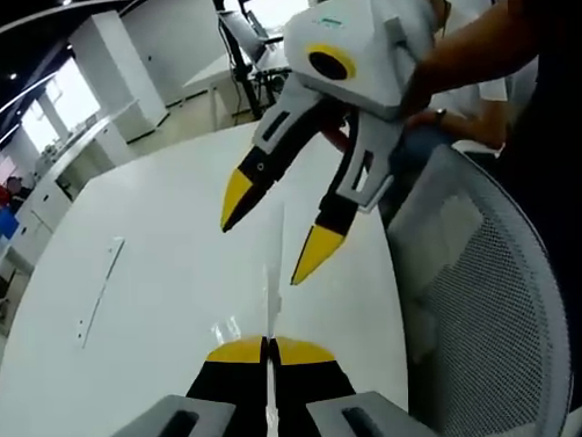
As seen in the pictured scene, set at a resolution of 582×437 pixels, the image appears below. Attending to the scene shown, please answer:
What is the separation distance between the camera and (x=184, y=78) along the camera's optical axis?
13.470ft

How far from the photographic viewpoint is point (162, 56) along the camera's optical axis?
12.054 ft

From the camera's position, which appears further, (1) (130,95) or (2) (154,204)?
(1) (130,95)

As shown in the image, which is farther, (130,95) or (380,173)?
(130,95)

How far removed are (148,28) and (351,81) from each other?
5579 mm

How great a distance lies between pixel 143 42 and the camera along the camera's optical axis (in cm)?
335.7

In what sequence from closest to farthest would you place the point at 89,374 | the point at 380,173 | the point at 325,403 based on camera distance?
1. the point at 325,403
2. the point at 380,173
3. the point at 89,374

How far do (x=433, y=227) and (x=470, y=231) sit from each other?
5.9 centimetres

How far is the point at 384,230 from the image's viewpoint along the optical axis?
0.374 metres

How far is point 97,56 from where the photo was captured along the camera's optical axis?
2537 mm

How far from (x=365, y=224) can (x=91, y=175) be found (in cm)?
331.3

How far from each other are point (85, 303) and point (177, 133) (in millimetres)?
3268

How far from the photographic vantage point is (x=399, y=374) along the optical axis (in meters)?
0.226

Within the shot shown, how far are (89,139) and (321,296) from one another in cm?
307.0

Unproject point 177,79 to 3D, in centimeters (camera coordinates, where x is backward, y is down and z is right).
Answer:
(-409.5, -290.5, -225.3)

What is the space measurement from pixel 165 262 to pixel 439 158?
1.597ft

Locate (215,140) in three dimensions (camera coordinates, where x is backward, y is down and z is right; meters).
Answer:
(-0.733, -0.250, -0.239)

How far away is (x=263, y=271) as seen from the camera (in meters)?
0.370

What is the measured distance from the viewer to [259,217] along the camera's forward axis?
452 millimetres

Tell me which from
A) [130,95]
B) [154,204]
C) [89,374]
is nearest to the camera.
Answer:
[89,374]

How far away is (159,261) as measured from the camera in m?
0.432

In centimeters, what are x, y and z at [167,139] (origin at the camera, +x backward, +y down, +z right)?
(-306.3, -114.1, -173.6)

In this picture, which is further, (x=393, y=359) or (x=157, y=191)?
(x=157, y=191)
